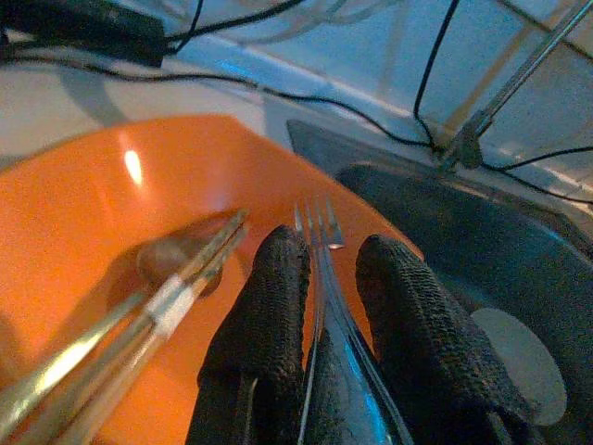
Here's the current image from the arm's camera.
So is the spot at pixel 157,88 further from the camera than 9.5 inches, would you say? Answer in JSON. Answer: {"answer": true}
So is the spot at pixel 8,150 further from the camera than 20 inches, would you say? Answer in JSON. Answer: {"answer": false}
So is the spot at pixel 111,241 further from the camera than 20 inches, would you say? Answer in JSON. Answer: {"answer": false}
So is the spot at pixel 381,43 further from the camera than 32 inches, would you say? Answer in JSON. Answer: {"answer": false}
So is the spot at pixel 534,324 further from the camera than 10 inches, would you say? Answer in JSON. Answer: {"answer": true}
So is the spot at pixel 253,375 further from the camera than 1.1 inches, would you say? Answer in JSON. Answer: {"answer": true}
